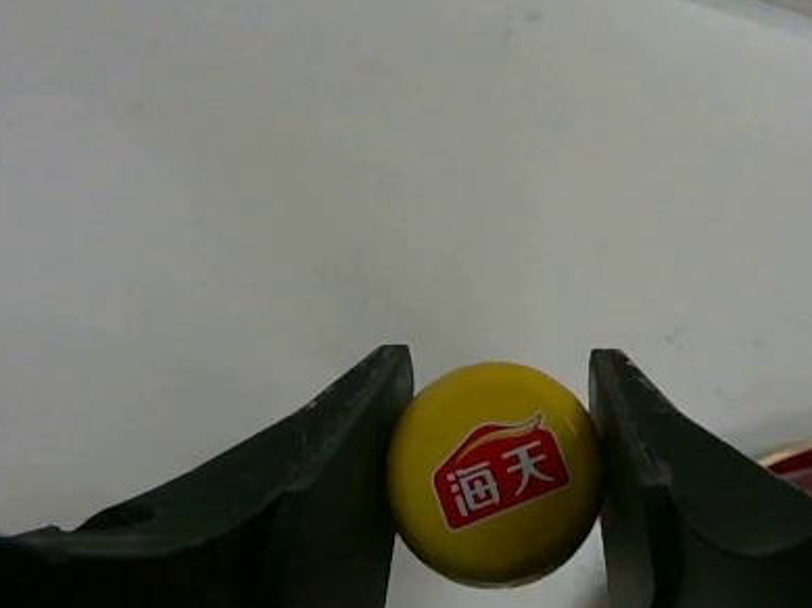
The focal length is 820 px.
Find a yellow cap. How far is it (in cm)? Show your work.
Pixel: (491, 454)
Opposite edges: (494, 364), (494, 583)
Size in pixels = 583 - 364 = 219 px
Physical size ~ 3.1 cm
Depth = focal length * physical size / size in pixels = 820 * 3.1 / 219 = 11.6 cm
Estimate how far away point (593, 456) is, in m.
0.12
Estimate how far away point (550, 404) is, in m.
0.12
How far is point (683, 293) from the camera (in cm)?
41.6
